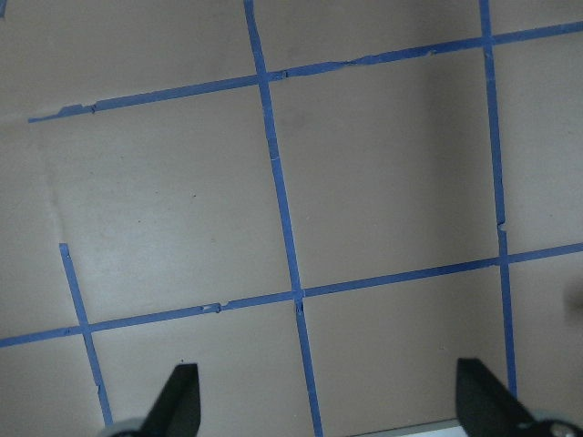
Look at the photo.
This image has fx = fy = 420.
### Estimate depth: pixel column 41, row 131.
I'd estimate 44.8 cm.

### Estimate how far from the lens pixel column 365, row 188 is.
The camera is 46.8 cm from pixel column 365, row 188.

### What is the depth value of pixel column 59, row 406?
50.4 cm, roughly.

